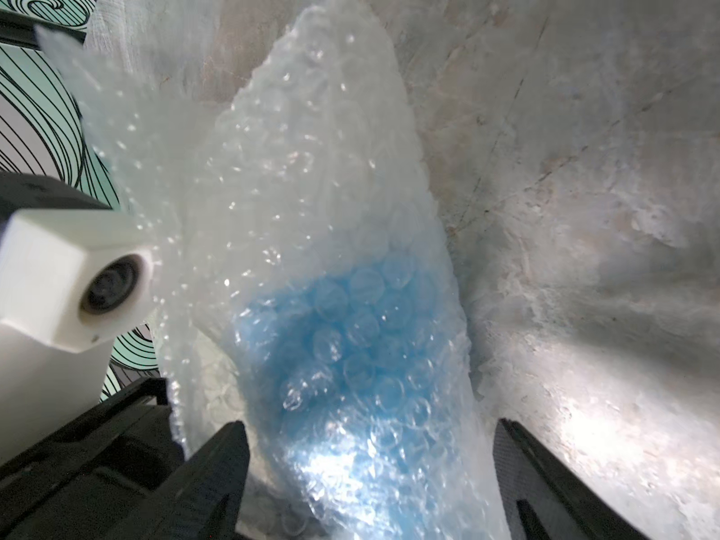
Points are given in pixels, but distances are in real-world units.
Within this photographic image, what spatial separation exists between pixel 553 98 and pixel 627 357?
83 millimetres

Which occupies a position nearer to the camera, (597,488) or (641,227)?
(641,227)

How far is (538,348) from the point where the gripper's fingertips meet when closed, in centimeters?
7.3

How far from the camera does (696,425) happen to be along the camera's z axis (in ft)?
0.30

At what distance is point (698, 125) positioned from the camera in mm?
79

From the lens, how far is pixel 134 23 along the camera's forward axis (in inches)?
12.52

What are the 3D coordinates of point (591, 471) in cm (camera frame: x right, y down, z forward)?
(8.6, 7.0, 11.2)

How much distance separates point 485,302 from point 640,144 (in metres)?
0.07

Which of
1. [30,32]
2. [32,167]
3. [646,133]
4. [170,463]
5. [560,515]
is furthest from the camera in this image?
[32,167]

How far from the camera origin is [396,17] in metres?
0.13

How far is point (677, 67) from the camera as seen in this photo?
0.261 ft

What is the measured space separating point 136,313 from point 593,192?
0.15 metres

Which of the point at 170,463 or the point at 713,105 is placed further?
the point at 170,463

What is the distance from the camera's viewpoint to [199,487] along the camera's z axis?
0.247 feet

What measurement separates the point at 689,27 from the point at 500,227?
0.07 m

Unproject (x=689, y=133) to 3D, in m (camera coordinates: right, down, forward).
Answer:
(0.090, -0.035, 0.081)

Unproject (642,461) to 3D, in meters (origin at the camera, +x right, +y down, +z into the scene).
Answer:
(0.095, 0.060, 0.101)

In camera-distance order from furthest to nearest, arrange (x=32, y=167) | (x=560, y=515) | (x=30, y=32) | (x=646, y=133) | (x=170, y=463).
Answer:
(x=32, y=167) → (x=30, y=32) → (x=170, y=463) → (x=646, y=133) → (x=560, y=515)

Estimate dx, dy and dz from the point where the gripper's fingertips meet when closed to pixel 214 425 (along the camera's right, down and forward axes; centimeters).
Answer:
(-5.2, 0.0, 0.9)

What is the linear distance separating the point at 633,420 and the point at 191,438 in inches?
5.89

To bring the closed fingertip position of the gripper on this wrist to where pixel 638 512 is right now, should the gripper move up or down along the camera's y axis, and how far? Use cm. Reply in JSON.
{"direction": "down", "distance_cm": 2.9}

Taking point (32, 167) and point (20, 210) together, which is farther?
point (32, 167)

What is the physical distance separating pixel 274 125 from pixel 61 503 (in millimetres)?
109

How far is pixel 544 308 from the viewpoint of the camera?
0.11 m

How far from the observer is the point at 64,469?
91 millimetres

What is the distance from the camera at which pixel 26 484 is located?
84mm

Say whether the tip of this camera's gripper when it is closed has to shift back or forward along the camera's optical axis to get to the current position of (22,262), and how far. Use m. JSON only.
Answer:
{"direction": "back", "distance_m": 0.021}
